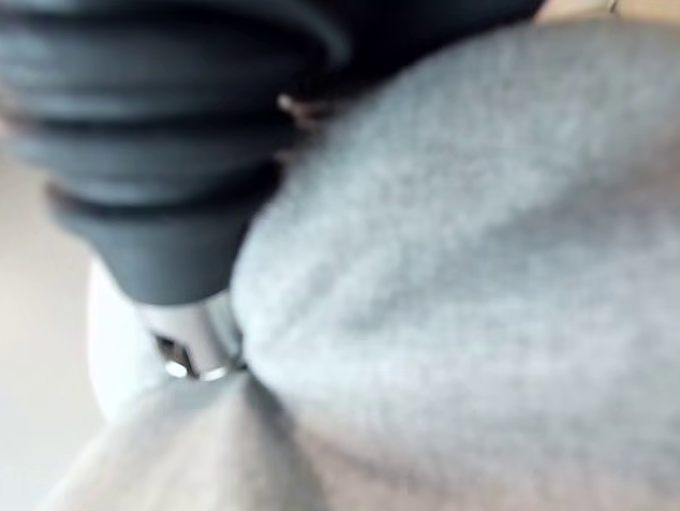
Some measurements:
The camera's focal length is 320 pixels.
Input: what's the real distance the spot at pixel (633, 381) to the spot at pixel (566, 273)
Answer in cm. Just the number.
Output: 2.7
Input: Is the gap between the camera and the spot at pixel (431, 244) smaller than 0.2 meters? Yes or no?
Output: yes
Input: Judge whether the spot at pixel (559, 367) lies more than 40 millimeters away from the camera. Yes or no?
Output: yes
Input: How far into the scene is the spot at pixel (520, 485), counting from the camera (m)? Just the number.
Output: 0.079
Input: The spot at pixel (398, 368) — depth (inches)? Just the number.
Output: 3.5
